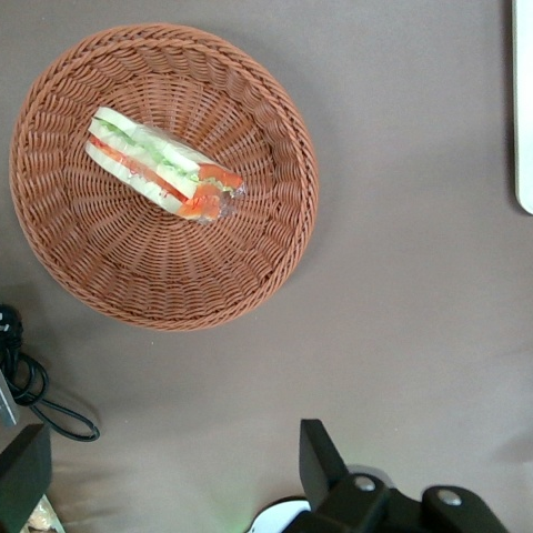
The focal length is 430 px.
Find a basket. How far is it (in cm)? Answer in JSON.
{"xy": [156, 269], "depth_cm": 48.7}
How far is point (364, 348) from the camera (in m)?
0.54
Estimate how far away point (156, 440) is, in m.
0.61
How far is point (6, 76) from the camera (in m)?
0.42
